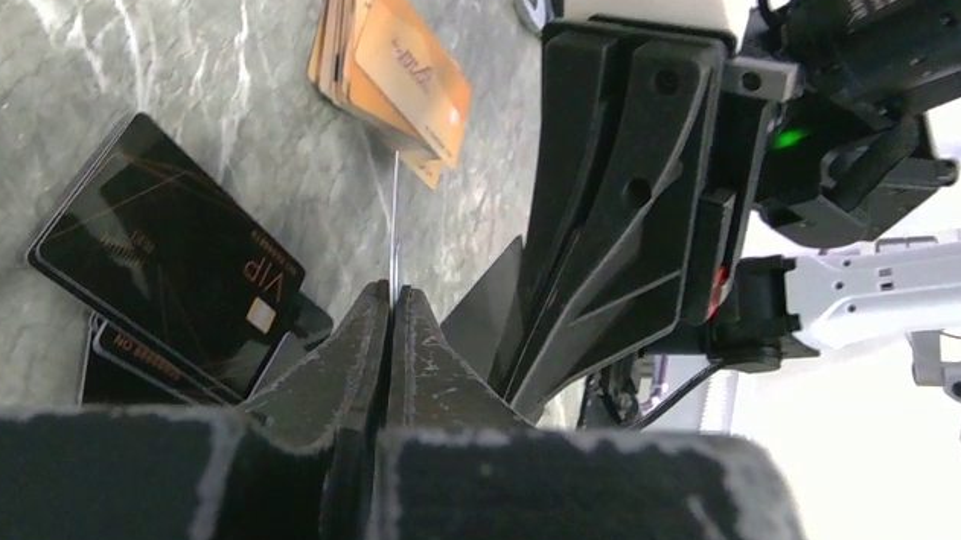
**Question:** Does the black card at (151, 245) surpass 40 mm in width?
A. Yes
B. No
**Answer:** A

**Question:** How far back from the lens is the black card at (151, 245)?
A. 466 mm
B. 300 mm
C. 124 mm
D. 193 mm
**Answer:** D

